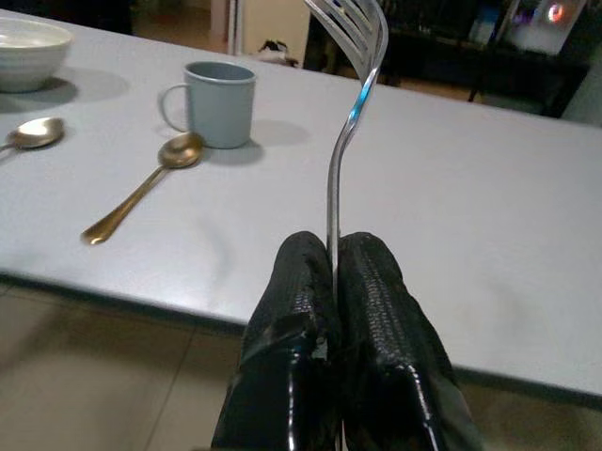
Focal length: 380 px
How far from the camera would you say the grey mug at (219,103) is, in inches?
15.6 inches.
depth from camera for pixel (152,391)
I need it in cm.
85.1 centimeters.
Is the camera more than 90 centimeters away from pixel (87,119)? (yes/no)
No.
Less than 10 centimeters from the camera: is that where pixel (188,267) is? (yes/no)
No.
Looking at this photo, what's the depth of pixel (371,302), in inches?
2.6 inches.
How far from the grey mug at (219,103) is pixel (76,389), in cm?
76.8 centimeters.
